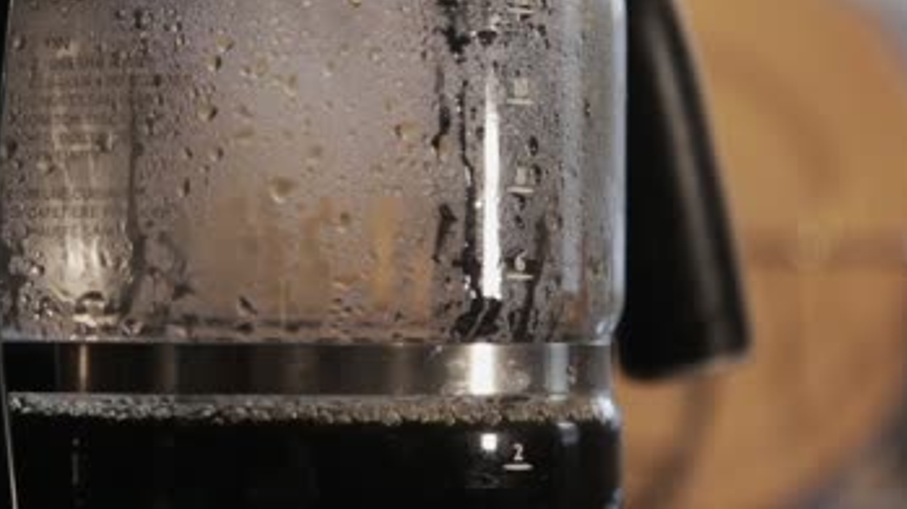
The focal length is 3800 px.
Question: Compute the norm of the vector from the metal band at carafe base @ (313, 370) to the black carafe handle @ (669, 188).
[1] 3.2 in [2] 1.7 in [3] 0.9 in [4] 6.1 in
Answer: 4

Question: What is the longest dimension of the metal band at carafe base?
[1] 2.3 in [2] 1.1 in [3] 4.6 in
Answer: 3

